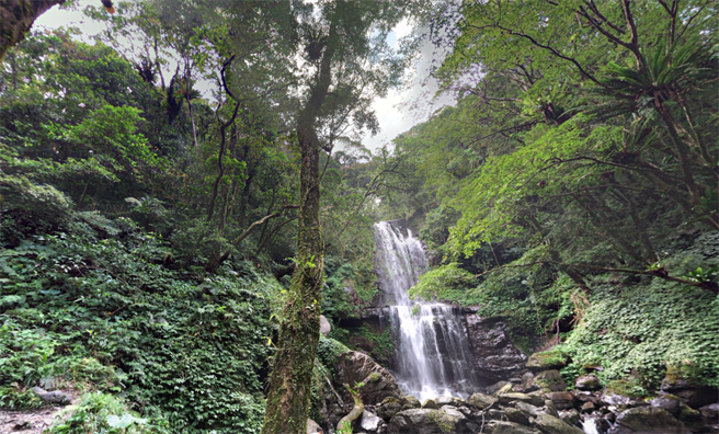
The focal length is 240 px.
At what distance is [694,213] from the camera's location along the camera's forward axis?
5434 millimetres

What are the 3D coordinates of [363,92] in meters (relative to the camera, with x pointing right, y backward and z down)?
(0.09, -5.41, -2.82)

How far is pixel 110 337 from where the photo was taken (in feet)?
9.95

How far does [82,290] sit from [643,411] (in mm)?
9371

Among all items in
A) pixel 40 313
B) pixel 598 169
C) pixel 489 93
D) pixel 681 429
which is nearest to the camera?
pixel 40 313

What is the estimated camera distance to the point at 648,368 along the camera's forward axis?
4887mm

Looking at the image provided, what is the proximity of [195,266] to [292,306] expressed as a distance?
13.3 feet

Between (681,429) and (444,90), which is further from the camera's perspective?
(444,90)

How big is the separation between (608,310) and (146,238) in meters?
11.5

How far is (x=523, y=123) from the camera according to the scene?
7785 mm

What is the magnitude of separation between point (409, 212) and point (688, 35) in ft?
54.1

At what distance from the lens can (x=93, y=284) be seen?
3.48m

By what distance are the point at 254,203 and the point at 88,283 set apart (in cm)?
520

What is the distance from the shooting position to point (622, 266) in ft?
20.6

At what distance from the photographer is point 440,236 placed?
49.4ft

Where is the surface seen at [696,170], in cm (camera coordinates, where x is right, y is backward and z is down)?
(704, -499, -97)

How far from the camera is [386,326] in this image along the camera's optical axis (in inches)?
425

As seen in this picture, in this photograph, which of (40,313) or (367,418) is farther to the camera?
(367,418)

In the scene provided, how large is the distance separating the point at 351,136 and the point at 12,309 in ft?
19.7

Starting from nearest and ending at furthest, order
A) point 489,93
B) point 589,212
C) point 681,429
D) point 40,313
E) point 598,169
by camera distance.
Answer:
point 40,313, point 681,429, point 598,169, point 589,212, point 489,93

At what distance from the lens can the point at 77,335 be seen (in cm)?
284

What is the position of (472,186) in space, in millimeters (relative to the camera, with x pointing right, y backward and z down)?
(2905, -6117, -772)
